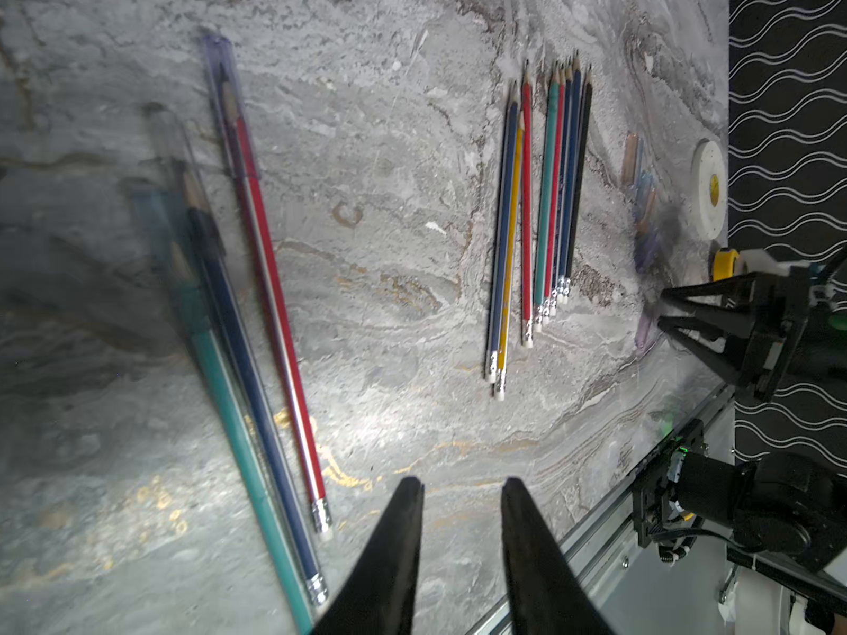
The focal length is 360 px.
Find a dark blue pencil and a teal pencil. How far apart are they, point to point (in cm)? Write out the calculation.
Dark blue pencil: pixel (513, 104), depth ≈ 23.6 cm
Teal pencil: pixel (552, 104), depth ≈ 25.9 cm
Offset across the image ≈ 3.4 cm
Depth offset = 25.9 - 23.6 = 2.3 cm
Straight-line distance = √(offset across the image² + depth offset²) = √(3.4² + 2.3²) = 4.1 cm
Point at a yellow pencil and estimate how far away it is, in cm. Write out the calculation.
Pixel: (513, 217)
Opposite edges: (499, 400), (522, 118)
Size in the image = √((522 - 499)² + (400 - 118)²) = 283 px
Real size ≈ 17.5 cm
Depth = focal length × real size / size in the image = 360 × 17.5 / 283 = 22.3 cm
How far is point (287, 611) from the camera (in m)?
0.15
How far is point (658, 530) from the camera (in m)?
0.39
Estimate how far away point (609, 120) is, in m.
0.32
